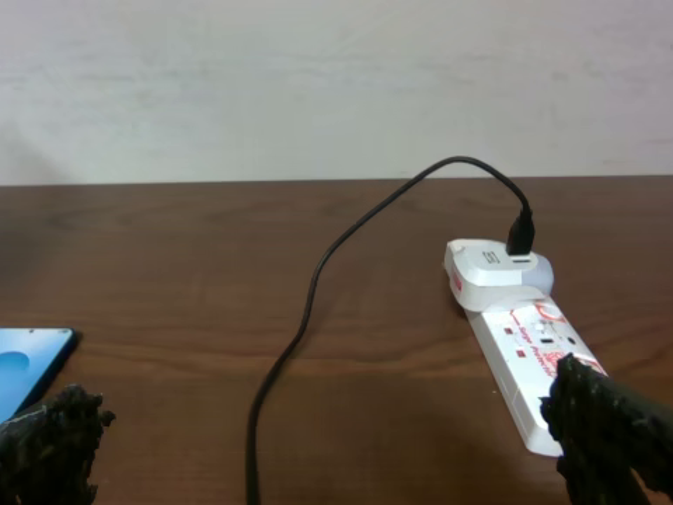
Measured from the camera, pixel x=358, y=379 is 32 cm away.
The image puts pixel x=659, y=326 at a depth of 37 cm.
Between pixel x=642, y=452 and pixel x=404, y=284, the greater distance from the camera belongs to pixel x=404, y=284.
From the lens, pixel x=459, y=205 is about 55 cm away.
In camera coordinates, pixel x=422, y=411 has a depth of 29 cm.
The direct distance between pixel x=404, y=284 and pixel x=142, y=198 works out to 36 cm.
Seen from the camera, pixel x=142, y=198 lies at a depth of 57 cm.
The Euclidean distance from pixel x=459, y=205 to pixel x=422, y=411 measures 31 cm.
